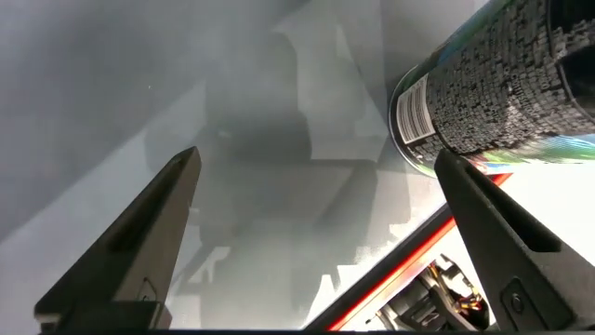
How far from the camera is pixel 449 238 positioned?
165 mm

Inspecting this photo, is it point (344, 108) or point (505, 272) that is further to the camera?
point (344, 108)

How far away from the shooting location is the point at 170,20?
6.76 inches

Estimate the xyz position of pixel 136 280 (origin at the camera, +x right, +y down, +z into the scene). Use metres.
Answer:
(-0.040, 0.026, 0.074)

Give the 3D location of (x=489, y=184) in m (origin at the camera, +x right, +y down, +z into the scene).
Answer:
(0.064, 0.004, 0.101)

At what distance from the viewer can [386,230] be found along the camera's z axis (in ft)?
0.533

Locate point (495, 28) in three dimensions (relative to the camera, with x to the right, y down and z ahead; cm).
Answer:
(5.7, -4.1, 8.6)

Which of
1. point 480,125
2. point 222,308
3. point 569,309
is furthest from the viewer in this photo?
point 222,308

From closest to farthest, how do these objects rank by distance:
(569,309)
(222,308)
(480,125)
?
(569,309)
(480,125)
(222,308)

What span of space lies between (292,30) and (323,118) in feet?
0.176

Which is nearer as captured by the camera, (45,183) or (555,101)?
(555,101)

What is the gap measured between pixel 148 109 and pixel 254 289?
114 millimetres

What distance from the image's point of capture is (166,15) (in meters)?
0.172

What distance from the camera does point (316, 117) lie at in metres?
0.167

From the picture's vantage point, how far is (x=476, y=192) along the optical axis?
0.098 meters

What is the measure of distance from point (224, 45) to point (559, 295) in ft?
0.570

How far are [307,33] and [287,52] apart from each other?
0.015m

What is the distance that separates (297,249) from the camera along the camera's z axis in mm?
161

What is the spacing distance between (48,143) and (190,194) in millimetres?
110

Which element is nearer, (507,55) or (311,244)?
(507,55)

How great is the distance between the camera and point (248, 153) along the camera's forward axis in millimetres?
166

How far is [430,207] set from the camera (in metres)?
0.164

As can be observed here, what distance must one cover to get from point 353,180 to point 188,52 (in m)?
0.117
